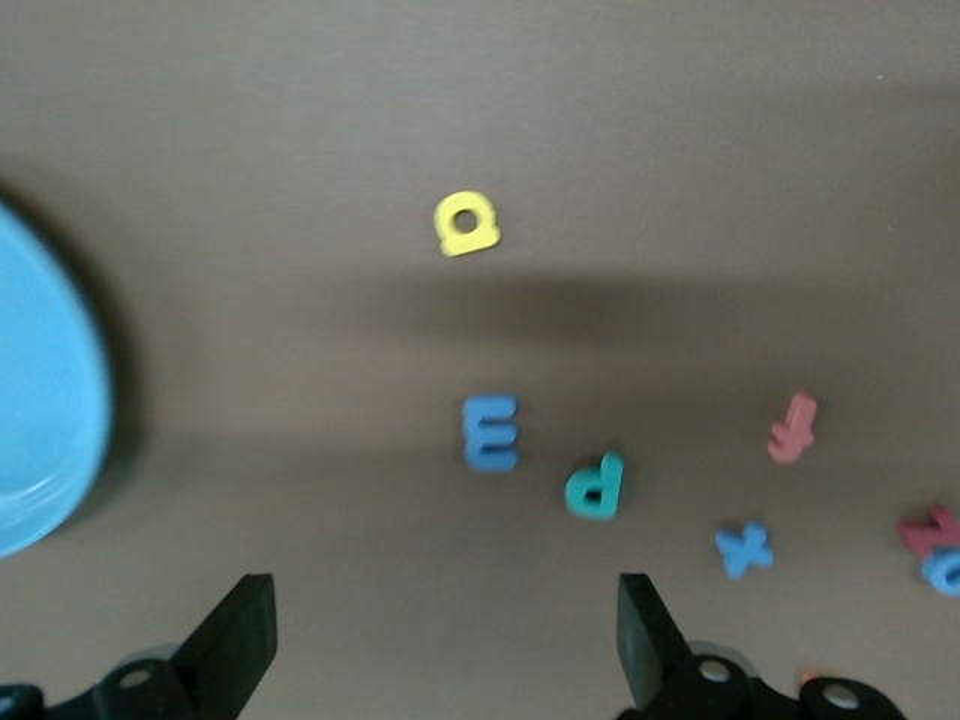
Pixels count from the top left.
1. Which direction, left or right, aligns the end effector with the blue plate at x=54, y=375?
left
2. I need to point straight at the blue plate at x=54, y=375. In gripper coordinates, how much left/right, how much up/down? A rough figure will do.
left 19 centimetres, then up 5 centimetres
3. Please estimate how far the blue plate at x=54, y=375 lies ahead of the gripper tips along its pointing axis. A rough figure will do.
10 centimetres
